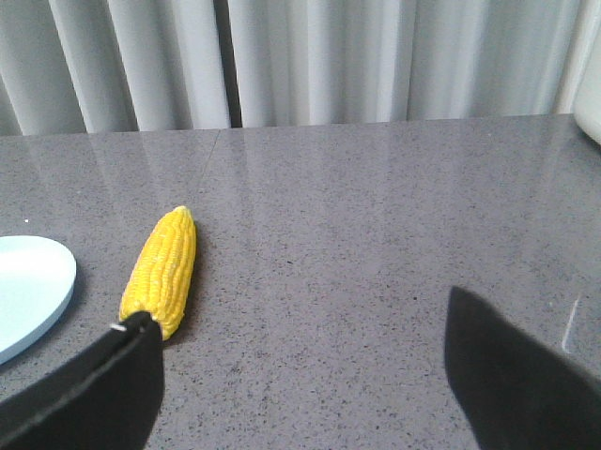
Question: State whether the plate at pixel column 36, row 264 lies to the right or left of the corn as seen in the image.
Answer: Left.

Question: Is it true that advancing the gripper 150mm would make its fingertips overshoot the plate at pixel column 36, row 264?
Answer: No.

